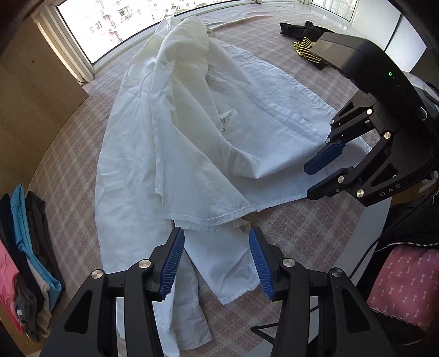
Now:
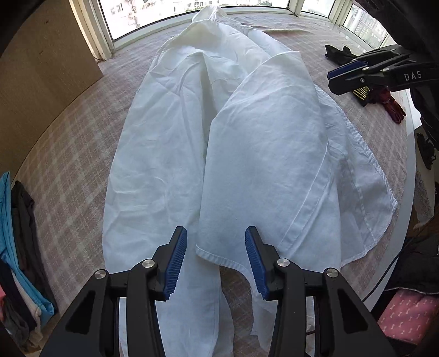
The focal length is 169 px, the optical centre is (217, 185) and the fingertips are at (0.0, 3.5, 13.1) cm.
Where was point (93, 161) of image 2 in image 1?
[87, 159]
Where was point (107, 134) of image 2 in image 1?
[96, 138]
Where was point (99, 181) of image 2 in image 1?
[92, 172]
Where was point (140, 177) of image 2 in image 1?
[118, 161]
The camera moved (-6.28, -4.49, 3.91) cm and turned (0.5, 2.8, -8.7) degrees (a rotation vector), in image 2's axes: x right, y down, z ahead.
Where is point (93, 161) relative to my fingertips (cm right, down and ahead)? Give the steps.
Match in image 1: (87, 159)
Lens distortion: too large to triangulate
Estimated depth ≈ 17.5 cm
Right of the camera ≈ -16.0 cm
Down from the camera ≈ -3.2 cm
From the fingertips = (right, down, depth) - fingertips = (-16.0, -3.2, 17.5) - (0.0, 3.5, 13.1) = (-16.0, -6.7, 4.4) cm
Would the fingertips close on that exact spot? no
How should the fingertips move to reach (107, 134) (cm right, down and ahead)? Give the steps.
Match in image 1: (96, 138)
Lens distortion: too large to triangulate
Estimated depth ≈ 18.7 cm
Right of the camera ≈ -14.9 cm
Down from the camera ≈ -7.0 cm
From the fingertips = (right, down, depth) - fingertips = (-14.9, -7.0, 18.7) - (0.0, 3.5, 13.1) = (-14.9, -10.5, 5.6) cm
Would the fingertips close on that exact spot? no
